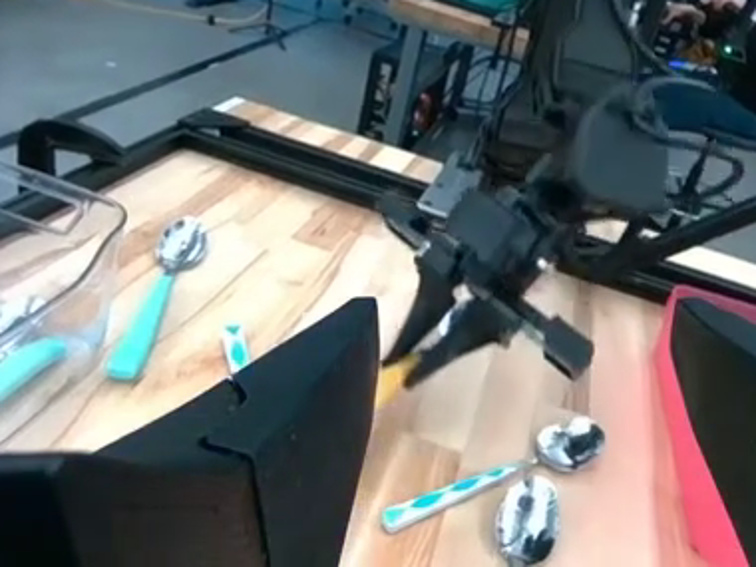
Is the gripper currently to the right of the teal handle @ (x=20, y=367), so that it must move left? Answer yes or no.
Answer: Yes
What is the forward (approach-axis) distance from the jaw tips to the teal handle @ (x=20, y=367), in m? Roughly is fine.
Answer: The teal handle @ (x=20, y=367) is 0.25 meters ahead.
